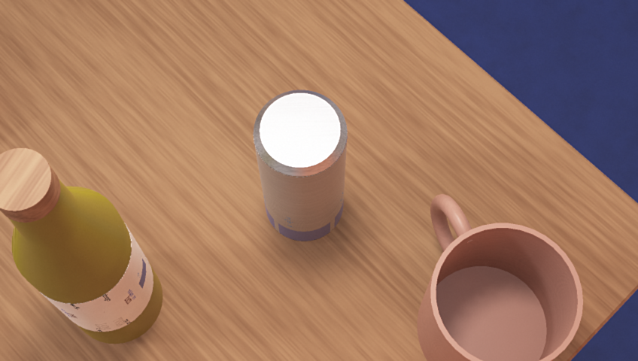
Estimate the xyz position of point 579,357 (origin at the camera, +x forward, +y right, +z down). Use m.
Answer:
(1.397, 0.363, 0.247)

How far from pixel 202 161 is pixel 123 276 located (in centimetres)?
16.2

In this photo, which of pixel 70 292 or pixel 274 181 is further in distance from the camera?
pixel 274 181

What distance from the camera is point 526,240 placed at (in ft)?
1.966

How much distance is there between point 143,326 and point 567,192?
30.0cm

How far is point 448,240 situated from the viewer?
65.0 centimetres

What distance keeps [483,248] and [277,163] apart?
0.154 m

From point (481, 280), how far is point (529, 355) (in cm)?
5.7

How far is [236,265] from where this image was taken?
0.673m

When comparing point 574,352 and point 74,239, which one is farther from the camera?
point 574,352

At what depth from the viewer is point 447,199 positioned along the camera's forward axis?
611mm

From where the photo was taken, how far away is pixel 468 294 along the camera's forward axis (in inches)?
26.03

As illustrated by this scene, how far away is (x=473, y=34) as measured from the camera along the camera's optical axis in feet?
5.157

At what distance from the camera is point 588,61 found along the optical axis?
155.5 centimetres

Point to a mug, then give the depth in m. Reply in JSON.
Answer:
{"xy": [496, 292], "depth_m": 0.661}

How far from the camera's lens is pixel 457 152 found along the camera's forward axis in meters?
0.700

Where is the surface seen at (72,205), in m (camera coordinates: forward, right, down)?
(0.485, -0.119, 0.012)

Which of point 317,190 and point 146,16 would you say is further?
point 146,16
